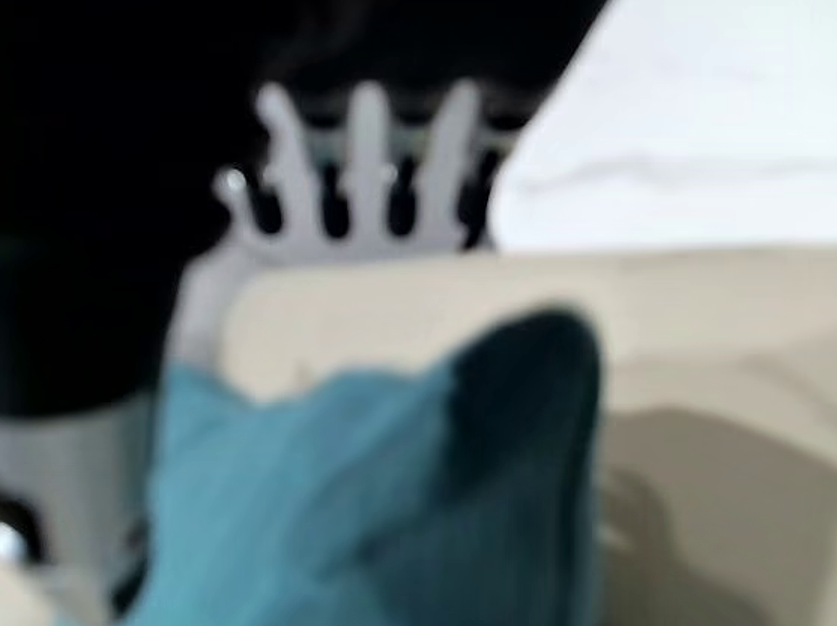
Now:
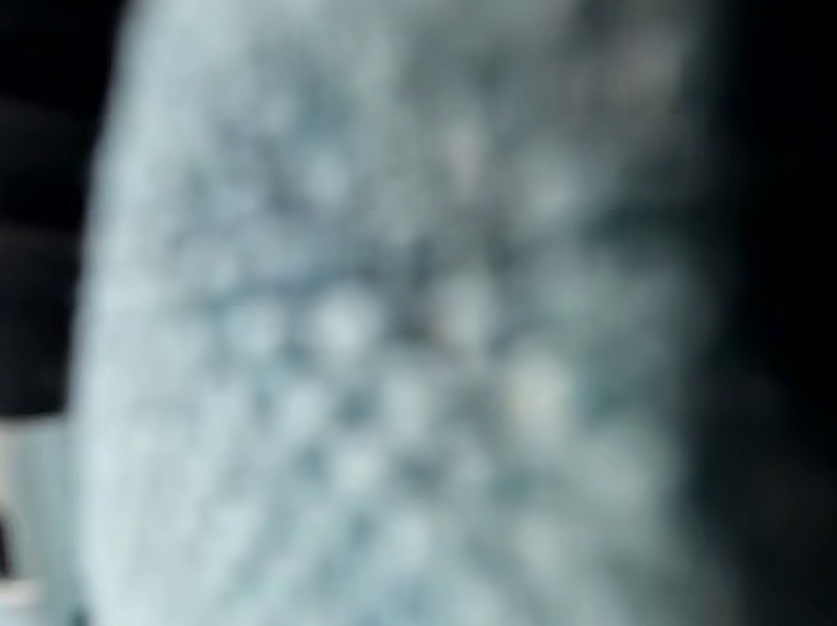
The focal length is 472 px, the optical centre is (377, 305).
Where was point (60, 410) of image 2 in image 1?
on the gripper
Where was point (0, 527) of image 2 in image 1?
on the gripper
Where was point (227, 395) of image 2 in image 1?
out of view
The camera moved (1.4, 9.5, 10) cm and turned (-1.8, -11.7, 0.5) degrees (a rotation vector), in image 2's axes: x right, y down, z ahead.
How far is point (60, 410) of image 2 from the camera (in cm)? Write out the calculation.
Match in image 1: it moves with the camera, so can't triangulate
Estimated depth ≈ 6.6 cm
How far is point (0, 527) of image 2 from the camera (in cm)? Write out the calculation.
Match in image 1: it moves with the camera, so can't triangulate
Estimated depth ≈ 8.1 cm
